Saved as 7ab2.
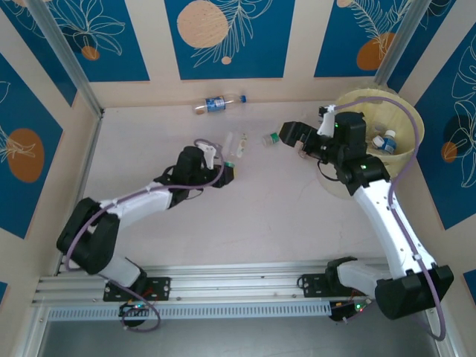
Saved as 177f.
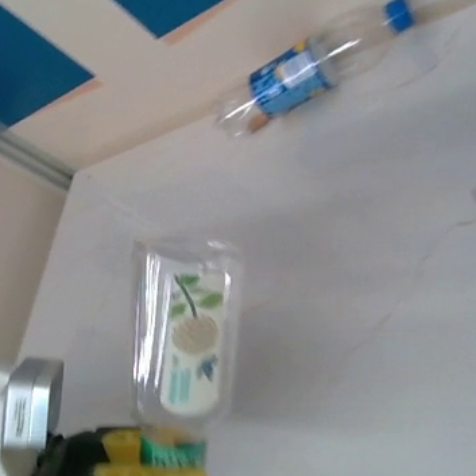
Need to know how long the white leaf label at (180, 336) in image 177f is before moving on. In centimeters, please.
Approximately 7.5 cm
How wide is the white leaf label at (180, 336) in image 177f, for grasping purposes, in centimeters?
Approximately 2.9 cm
